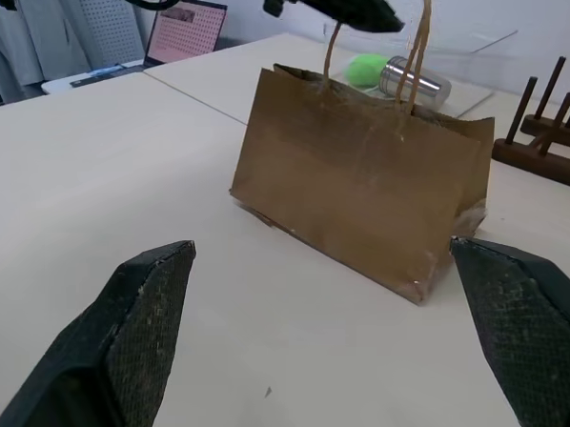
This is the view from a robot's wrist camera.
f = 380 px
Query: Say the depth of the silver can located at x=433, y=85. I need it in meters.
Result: 0.530 meters.
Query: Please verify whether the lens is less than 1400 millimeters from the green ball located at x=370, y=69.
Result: Yes.
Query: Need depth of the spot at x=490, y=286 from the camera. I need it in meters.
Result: 0.084 meters.
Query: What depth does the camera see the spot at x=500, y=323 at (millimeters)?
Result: 79 millimeters.
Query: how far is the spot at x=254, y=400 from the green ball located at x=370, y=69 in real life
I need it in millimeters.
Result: 531 millimeters.
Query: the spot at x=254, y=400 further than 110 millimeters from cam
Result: Yes.
